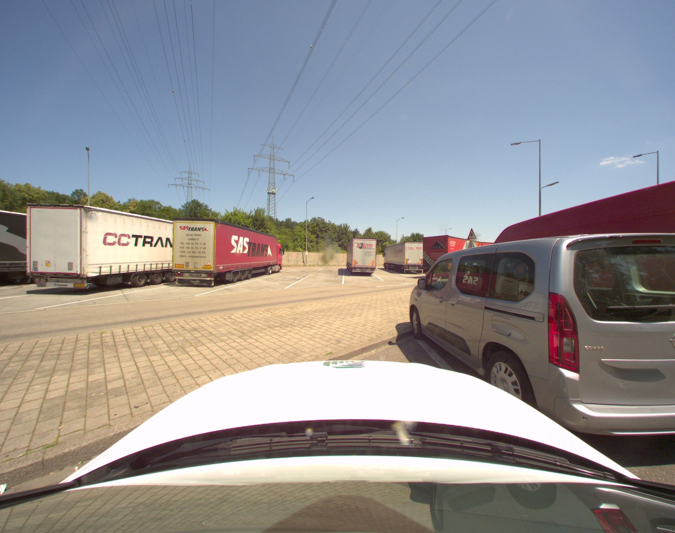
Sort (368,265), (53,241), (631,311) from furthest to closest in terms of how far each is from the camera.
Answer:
(368,265) > (53,241) > (631,311)

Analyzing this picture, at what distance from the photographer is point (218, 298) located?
37.7ft

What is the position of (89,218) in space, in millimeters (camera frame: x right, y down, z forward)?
(-11008, -2112, 11474)

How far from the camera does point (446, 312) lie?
12.2 ft

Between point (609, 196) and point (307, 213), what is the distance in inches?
1814

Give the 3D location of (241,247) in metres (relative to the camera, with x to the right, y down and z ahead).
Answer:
(-7.06, -1.37, 18.98)

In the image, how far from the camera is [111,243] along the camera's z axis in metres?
12.8

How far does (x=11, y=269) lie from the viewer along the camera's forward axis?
14.1 meters

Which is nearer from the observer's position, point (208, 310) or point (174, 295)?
point (208, 310)

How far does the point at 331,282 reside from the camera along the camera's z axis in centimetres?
1934

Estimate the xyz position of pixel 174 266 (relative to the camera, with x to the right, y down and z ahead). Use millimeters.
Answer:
(-9656, -25, 15322)

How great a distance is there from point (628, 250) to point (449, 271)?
1817mm

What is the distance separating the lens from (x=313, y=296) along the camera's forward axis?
1157cm

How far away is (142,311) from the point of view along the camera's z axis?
8491 millimetres

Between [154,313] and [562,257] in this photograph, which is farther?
[154,313]

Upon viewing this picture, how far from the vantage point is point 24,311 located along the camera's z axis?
863cm

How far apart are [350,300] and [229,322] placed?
447cm

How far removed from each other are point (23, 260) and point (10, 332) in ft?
44.1

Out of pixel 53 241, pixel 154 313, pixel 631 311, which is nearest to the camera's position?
pixel 631 311

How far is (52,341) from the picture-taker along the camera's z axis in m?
4.57

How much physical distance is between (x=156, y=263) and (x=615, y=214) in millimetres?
19564

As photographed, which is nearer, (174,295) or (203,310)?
(203,310)

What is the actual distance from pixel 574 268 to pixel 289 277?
73.7ft
